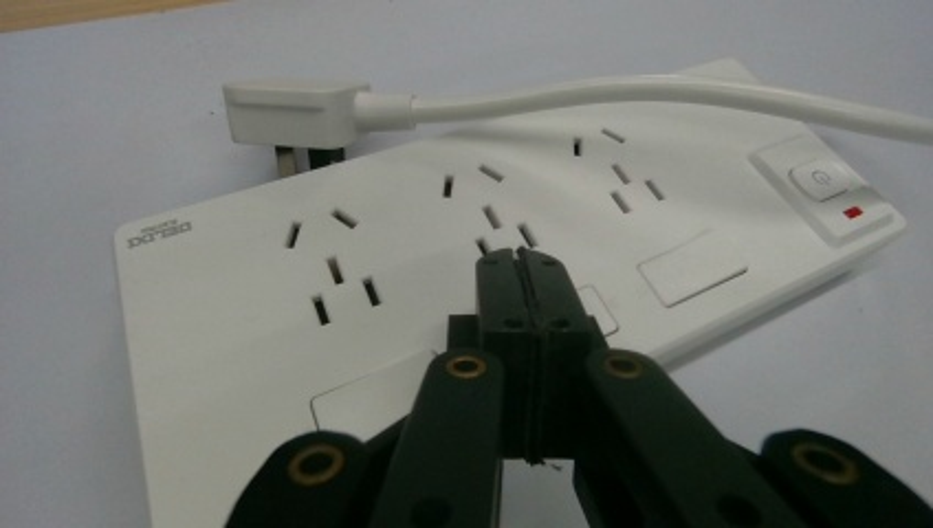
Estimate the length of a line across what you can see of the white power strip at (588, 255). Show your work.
True span ≈ 20.9 cm
Edge pixels: (135, 385), (860, 178)
Apparent span = √((860 - 135)² + (385 - 178)²) = 754 px
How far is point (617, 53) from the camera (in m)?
0.213
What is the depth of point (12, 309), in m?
0.134
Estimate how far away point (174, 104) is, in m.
0.177
